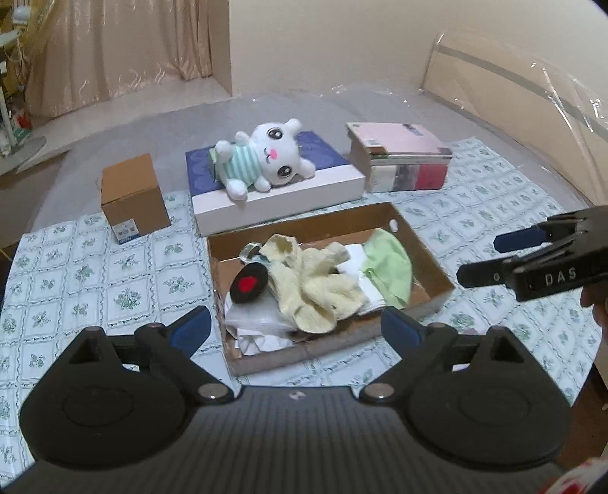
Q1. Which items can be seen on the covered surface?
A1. Plush toy, boxes, cloths, open cardboard tray

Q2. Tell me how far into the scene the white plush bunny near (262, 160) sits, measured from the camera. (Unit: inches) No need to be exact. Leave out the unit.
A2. 20

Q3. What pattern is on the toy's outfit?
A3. Stripes

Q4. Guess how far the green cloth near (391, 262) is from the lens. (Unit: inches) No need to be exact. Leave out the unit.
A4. 17

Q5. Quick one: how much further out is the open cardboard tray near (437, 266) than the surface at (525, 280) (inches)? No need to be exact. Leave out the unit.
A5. 11

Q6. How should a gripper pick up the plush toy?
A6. Gently, around its soft body

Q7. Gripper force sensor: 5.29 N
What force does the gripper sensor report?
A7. The gripper force sensor reports 5.29 N.

